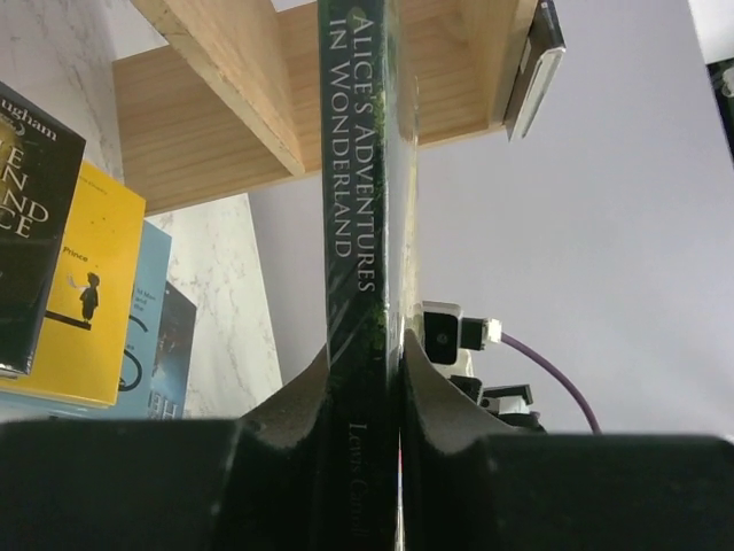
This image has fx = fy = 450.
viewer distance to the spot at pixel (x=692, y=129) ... 85.5 cm.
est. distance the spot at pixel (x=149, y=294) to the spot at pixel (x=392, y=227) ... 42.6 cm.
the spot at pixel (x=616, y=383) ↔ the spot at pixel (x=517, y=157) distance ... 47.6 cm.
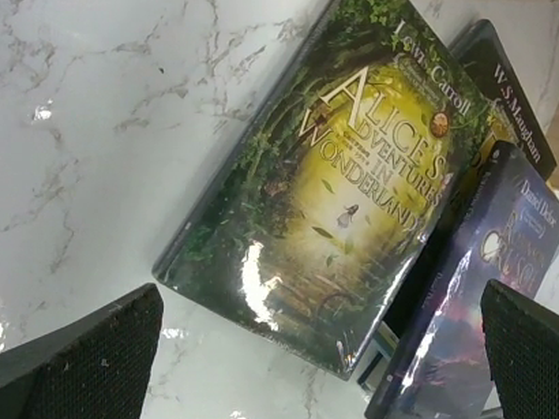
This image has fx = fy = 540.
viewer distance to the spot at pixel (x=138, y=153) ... 26.1 cm.
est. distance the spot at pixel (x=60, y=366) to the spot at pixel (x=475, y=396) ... 41.3 cm.
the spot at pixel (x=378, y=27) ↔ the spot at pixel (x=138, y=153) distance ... 15.6 cm.
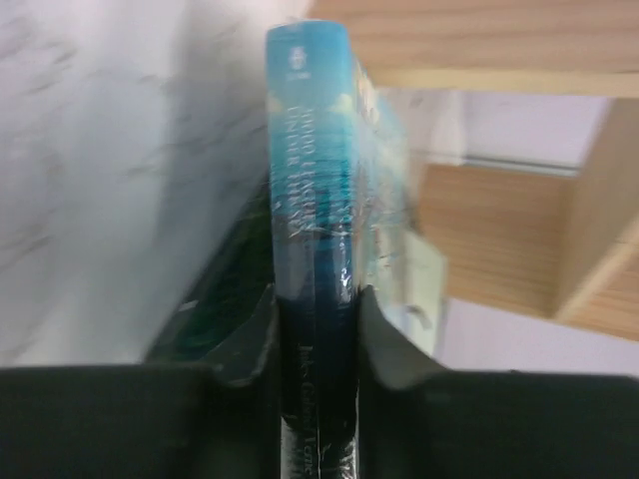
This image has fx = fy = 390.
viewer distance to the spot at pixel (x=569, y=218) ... 46.8 cm.
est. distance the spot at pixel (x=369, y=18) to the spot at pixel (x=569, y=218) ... 38.6 cm.
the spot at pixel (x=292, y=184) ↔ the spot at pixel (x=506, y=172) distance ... 51.1 cm.
